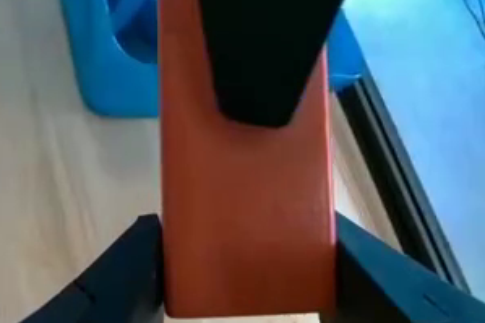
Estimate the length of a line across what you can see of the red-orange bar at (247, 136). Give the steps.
Actual size ≈ 2.8 cm
Endpoints: (162, 139), (329, 134)
Apparent size = √((329 − 162)² + (139 − 134)²) = 167 px
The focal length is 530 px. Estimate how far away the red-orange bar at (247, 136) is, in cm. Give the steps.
Distance from the camera = focal length × actual size ÷ apparent size = 530 × 2.8 ÷ 167 = 8.9 cm
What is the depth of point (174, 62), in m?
0.089
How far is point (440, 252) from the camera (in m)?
0.387
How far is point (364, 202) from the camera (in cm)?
39.4
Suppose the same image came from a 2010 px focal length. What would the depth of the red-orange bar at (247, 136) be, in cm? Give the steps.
Distance from the camera = focal length × actual size ÷ apparent size = 2010 × 2.8 ÷ 167 = 33.7 cm
